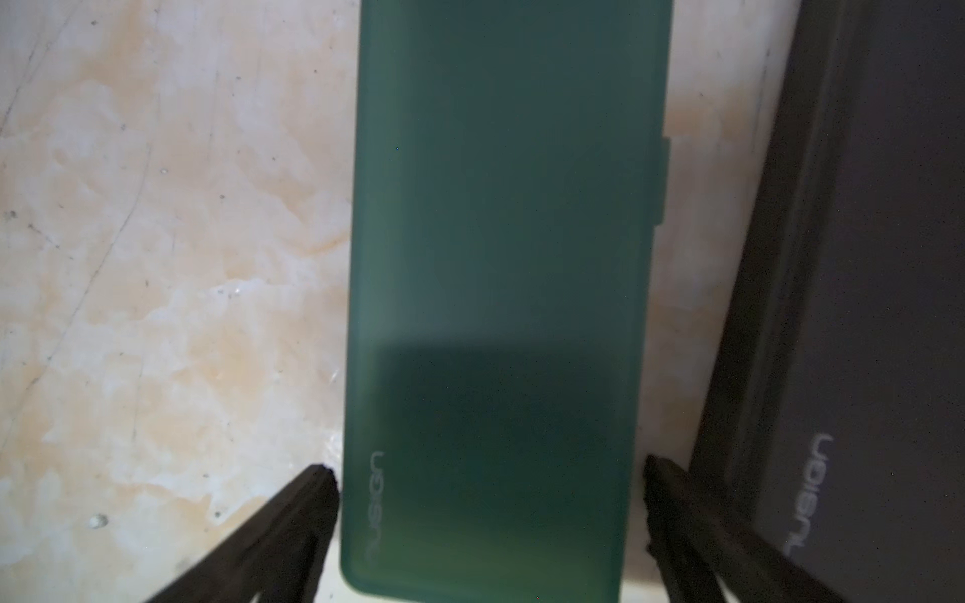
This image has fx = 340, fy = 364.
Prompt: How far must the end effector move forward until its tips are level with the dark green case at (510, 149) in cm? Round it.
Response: 3 cm

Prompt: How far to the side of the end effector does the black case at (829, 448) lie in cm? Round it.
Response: Right: 7 cm

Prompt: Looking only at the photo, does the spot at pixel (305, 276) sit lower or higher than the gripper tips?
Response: Higher

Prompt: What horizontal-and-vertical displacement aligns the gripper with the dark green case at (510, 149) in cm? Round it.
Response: Right: 1 cm / up: 8 cm

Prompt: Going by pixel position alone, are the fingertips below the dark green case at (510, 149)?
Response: Yes

